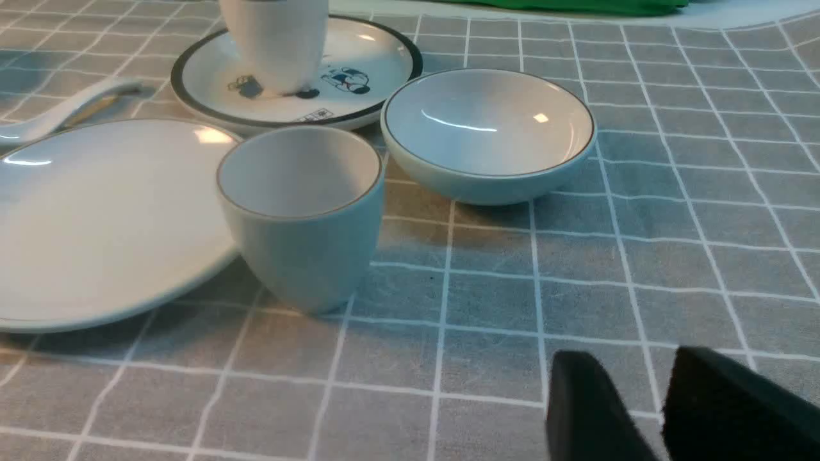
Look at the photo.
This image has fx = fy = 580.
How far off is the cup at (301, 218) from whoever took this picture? approximately 22.9 centimeters
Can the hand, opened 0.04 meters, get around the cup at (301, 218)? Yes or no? no
